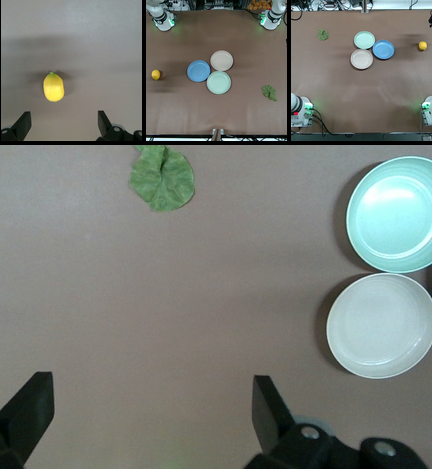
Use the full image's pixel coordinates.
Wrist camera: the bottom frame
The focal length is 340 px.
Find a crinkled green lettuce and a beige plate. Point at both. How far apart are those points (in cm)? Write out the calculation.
Crinkled green lettuce: at (160, 178), depth ≈ 58.8 cm
Beige plate: at (381, 325), depth ≈ 62.3 cm
Difference in the image plane ≈ 48.5 cm
Depth difference = 62.3 - 58.8 = 3.5 cm
Distance = √(difference in the image plane² + depth difference²) = √(48.5² + 3.5²) = 48.6 cm
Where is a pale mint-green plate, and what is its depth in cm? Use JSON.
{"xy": [403, 212], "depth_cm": 59.2}
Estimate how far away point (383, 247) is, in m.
0.60
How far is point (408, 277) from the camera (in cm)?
59.6
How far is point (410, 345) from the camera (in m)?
0.63
